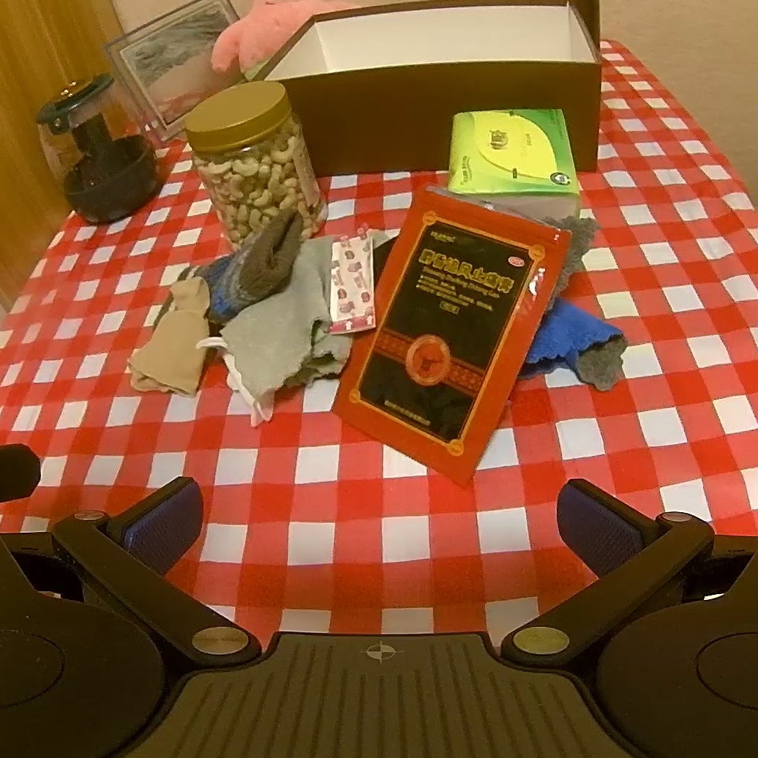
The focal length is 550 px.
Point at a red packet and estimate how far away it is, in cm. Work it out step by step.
Position in the image: (468, 279)
Edge pixels: (398, 449), (496, 211)
Apparent size = √((496 − 398)² + (449 − 211)²) = 257 px
Physical size ≈ 15.9 cm
Distance = focal length × physical size ÷ apparent size = 550 × 15.9 ÷ 257 = 34.0 cm
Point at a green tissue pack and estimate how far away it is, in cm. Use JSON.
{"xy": [509, 157], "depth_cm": 38.6}
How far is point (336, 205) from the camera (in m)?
0.526
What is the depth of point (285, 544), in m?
0.305
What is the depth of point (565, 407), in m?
0.336
